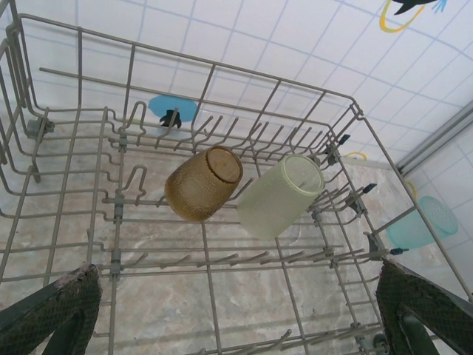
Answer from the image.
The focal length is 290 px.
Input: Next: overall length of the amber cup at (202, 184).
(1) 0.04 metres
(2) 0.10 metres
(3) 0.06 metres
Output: (2) 0.10 metres
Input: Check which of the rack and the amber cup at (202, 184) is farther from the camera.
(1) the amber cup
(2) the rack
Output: (2) the rack
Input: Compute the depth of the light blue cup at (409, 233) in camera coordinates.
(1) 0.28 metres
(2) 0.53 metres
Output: (2) 0.53 metres
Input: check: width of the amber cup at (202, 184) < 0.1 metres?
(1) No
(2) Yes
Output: (2) Yes
